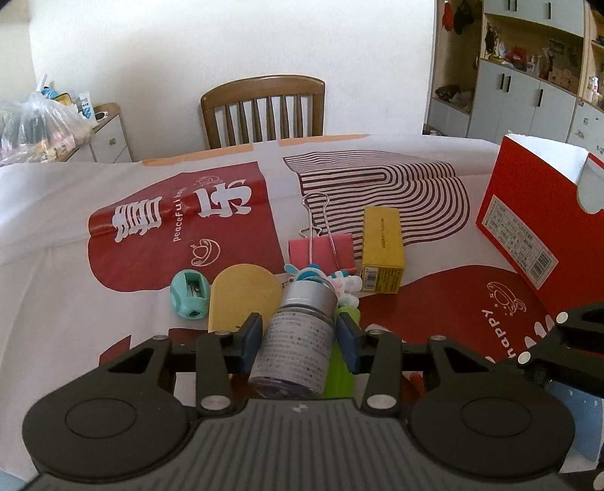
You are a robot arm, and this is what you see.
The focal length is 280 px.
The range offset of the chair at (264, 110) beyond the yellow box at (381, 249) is 30.1 in.
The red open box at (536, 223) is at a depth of 7.2 in.
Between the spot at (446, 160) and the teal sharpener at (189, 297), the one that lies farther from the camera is the spot at (446, 160).
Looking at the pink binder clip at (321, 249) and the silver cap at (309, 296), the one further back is the pink binder clip.
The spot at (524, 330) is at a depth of 6.6 in.
